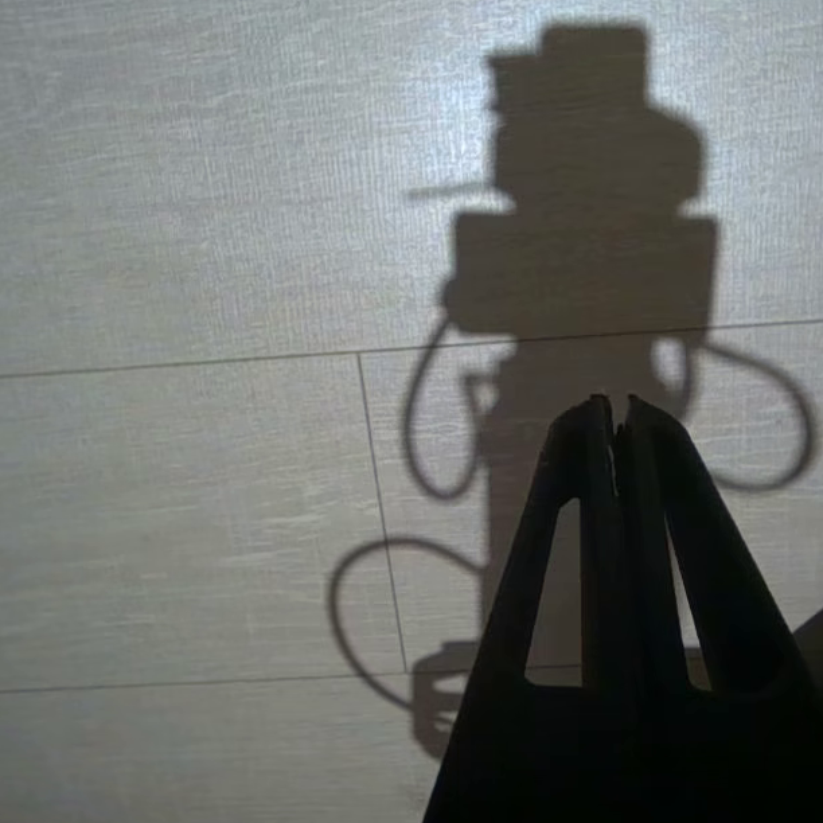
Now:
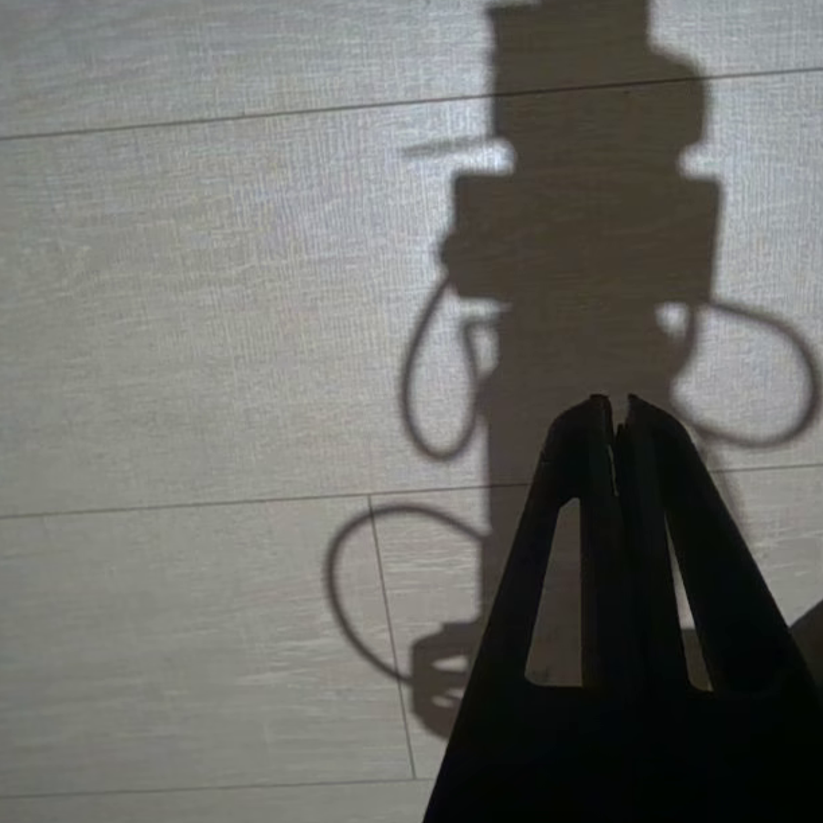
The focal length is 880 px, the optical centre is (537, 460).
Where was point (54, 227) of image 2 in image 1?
[23, 51]
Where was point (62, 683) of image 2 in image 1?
[33, 566]
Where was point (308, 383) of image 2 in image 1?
[294, 227]
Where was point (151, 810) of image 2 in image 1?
[127, 707]
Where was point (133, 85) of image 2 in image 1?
out of view
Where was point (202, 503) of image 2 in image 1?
[181, 363]
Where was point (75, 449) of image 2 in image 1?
[46, 302]
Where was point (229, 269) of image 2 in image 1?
[209, 98]
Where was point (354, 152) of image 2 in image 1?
out of view
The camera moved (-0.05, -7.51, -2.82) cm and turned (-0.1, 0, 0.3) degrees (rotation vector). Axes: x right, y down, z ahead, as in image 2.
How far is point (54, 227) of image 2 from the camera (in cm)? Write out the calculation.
Match in image 1: (23, 51)
Lens distortion: small
Without the rotation = (23, 51) rotated by (0.1, 0, -0.3) degrees = (20, 52)
Disparity in y = 52 - 227 = -175 px
Pixels from centre = 52 - 460 = -408 px
Depth = (focal length * move down - pixels from centre * move ahead) / disparity = (880 * (-7.51) - (-408) * (-2.82)) / (-175) = (-6608.8 - 1150.56) / (-175) = -7759.36 / (-175) = 44.3 cm
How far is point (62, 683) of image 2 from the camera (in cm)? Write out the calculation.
Match in image 1: (33, 566)
Lens distortion: small
Without the rotation = (33, 566) rotated by (0.1, 0, -0.3) degrees = (34, 567)
Disparity in y = 567 - 683 = -116 px
Pixels from centre = 567 - 460 = 107 px
Depth = (focal length * move down - pixels from centre * move ahead) / disparity = (880 * (-7.51) - 107 * (-2.82)) / (-116) = (-6608.8 - (-301.74)) / (-116) = -6307.06 / (-116) = 54.4 cm
